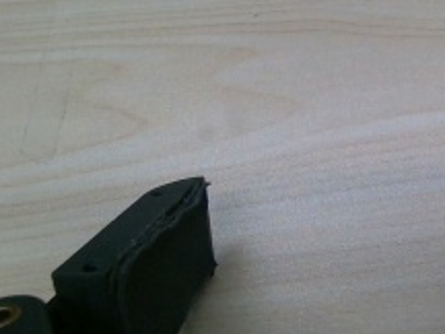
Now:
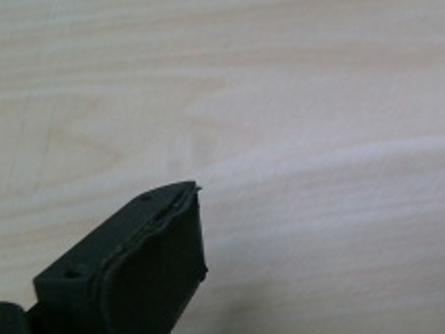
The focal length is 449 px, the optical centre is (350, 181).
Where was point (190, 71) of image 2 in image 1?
[219, 38]
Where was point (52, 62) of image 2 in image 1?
[68, 26]
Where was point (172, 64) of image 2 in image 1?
[199, 32]
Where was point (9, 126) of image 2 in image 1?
[21, 90]
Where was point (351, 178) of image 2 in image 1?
[395, 148]
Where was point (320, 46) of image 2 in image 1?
[355, 18]
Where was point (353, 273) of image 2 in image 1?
[403, 243]
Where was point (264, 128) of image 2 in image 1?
[301, 98]
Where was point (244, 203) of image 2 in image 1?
[283, 171]
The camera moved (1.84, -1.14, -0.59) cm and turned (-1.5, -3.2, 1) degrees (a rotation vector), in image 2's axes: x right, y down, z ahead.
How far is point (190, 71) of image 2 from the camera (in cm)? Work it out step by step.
Same point in image 1: (219, 38)
Lens distortion: small
Without the rotation = (219, 38) rotated by (1.5, 3.2, -1) degrees = (242, 29)
Parallax in x = 242 − 190 = 52 px
Pixels from centre = 242 − 350 = -108 px
Depth = (focal length × move right − pixels from centre × move ahead) / parallax = (449 × 1.84 − (-108) × (-0.59)) / 52 = (826.16 − 63.72) / 52 = 762.44 / 52 = 14.7 cm
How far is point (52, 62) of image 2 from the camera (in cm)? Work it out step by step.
Same point in image 1: (68, 26)
Lens distortion: small
Without the rotation = (68, 26) rotated by (1.5, 3.2, -1) degrees = (97, 23)
Parallax in x = 97 − 52 = 45 px
Pixels from centre = 97 − 350 = -253 px
Depth = (focal length × move right − pixels from centre × move ahead) / parallax = (449 × 1.84 − (-253) × (-0.59)) / 45 = (826.16 − 149.27) / 45 = 676.89 / 45 = 15.0 cm
